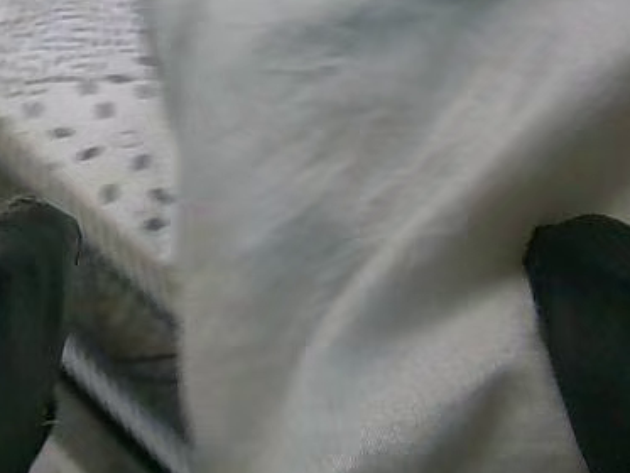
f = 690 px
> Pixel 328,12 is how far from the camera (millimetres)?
113 millimetres from the camera.
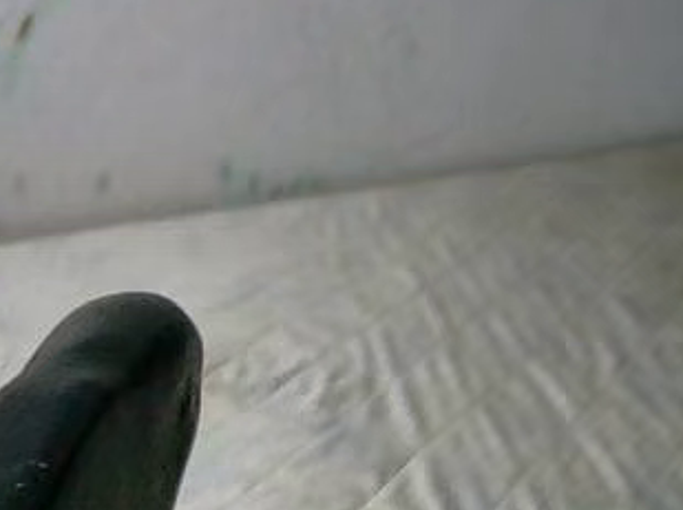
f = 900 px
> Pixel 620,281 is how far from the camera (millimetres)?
1020 millimetres from the camera.
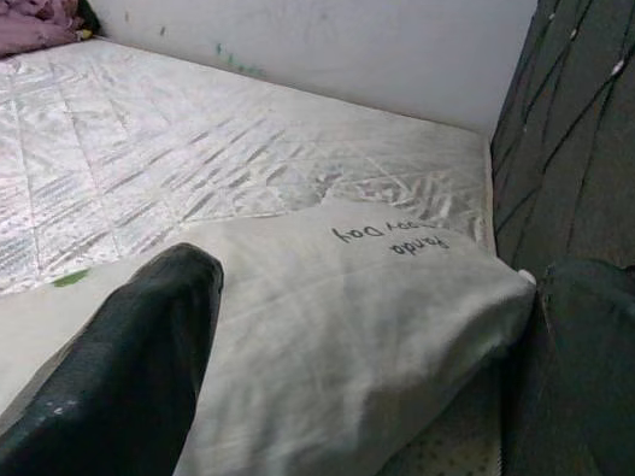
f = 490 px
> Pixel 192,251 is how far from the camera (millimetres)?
94 millimetres from the camera.
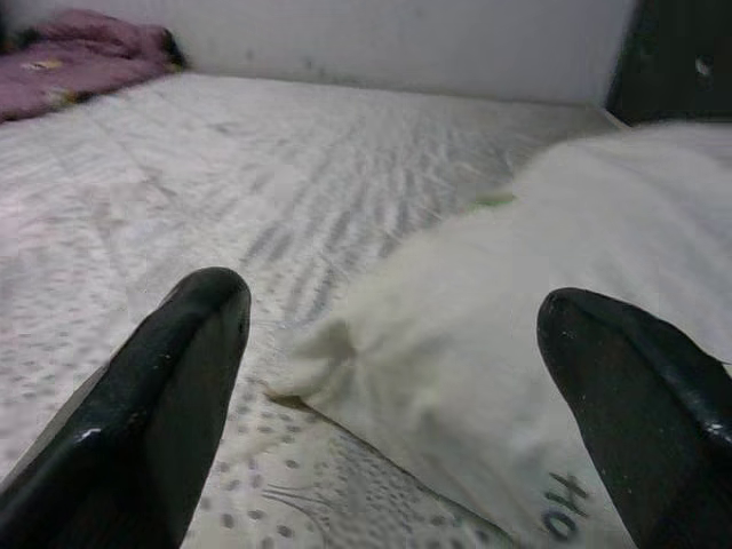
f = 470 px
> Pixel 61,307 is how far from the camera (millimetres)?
408 millimetres from the camera.
